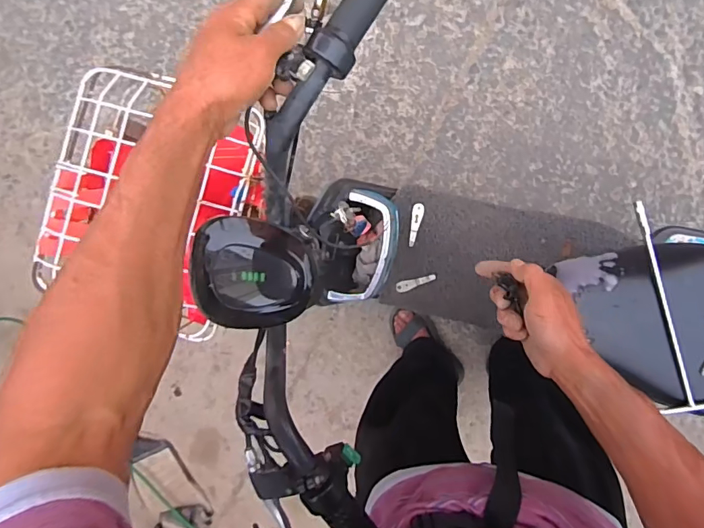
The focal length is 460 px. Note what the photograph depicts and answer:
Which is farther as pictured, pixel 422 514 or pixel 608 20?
pixel 608 20

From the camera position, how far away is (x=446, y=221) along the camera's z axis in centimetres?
102.6

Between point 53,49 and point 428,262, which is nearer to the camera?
point 428,262

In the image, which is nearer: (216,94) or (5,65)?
(216,94)

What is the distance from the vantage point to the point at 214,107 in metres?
0.363

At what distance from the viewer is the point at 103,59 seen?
1.627 metres

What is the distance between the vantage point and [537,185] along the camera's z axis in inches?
48.81

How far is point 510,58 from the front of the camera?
1217mm

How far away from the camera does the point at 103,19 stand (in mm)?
1597

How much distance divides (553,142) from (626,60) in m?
0.291

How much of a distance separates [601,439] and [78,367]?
42.1 centimetres

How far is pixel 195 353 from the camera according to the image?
1.646 meters

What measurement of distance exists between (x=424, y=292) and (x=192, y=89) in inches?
30.94

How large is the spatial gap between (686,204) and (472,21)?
0.788 metres

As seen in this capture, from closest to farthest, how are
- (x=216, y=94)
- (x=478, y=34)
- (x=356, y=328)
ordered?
1. (x=216, y=94)
2. (x=478, y=34)
3. (x=356, y=328)

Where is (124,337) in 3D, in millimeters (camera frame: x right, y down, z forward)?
(-145, 46, 334)

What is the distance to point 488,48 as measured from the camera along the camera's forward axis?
4.034 feet

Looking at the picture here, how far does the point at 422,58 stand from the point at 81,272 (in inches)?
47.45

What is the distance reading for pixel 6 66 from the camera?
169.4cm

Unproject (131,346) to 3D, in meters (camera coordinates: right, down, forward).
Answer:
(-0.142, 0.052, 0.339)

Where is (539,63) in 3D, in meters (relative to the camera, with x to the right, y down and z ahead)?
(0.533, -0.568, 1.199)

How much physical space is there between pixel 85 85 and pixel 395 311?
0.919 m

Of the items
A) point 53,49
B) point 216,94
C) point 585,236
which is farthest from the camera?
point 53,49
